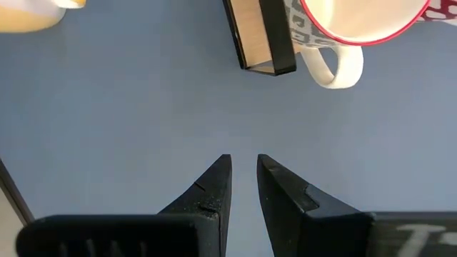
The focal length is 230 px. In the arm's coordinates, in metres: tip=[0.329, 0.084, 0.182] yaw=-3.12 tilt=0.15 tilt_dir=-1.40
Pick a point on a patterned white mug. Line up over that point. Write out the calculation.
Patterned white mug: at (358, 21)
Where the gripper would land: (239, 111)
Error right in the image ≈ 0.065 m
Error up in the image ≈ 0.074 m
Image right, in the arm's axes = (cos(yaw), sin(yaw)) = (cos(-3.12), sin(-3.12)) = (-1.000, -0.022)
Image up, in the arm's axes = (-sin(yaw), cos(yaw)) = (0.022, -1.000)
Move = error right · image right + error up · image up = 0.065 · (-1.000, -0.022) + 0.074 · (0.022, -1.000) = (-0.063, -0.075) m
Target = tip + move = (0.329, 0.084) + (-0.063, -0.075) = (0.266, 0.009) m
Length of the move = √((-0.063)² + (-0.075)²) = 0.098 m
Lined up to begin with (within 0.02 m)? 0.098 ≥ 0.02, so no
